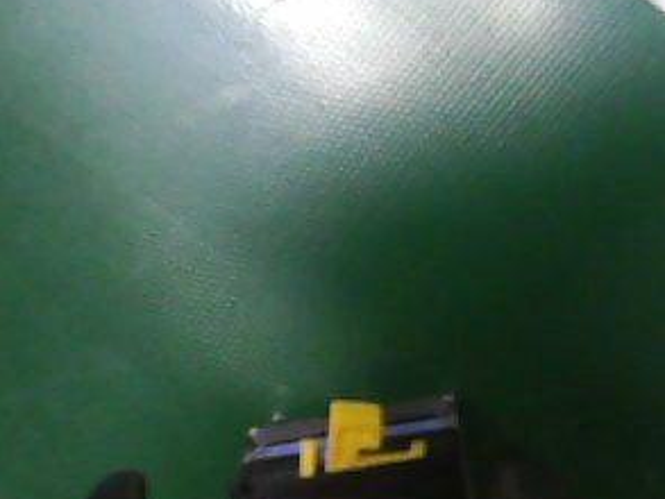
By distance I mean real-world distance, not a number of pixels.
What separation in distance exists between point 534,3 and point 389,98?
0.024 m

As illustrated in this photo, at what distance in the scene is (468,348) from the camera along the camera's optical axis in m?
0.164

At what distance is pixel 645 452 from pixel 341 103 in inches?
2.65

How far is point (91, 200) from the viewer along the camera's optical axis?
0.166 meters

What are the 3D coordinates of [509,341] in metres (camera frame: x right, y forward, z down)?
(0.026, 0.164, 0.013)

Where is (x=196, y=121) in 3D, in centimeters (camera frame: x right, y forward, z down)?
(-2.0, 16.4, -1.9)

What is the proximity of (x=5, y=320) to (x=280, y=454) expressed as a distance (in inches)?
2.39

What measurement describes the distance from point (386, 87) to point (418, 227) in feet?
0.069

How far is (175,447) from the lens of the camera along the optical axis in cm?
16.9

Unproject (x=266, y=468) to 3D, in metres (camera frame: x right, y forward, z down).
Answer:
(-0.007, 0.123, 0.024)

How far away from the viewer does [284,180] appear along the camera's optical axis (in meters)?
0.164

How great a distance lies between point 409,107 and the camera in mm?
162

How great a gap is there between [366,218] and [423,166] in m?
0.011

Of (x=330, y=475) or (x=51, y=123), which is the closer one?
(x=330, y=475)

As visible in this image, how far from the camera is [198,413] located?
16.8 cm

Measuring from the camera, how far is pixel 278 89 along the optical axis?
0.163 meters

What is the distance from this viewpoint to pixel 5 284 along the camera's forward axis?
168 mm

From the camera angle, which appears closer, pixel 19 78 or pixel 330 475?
pixel 330 475

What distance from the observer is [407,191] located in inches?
6.42

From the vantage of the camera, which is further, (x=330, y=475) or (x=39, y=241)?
(x=39, y=241)
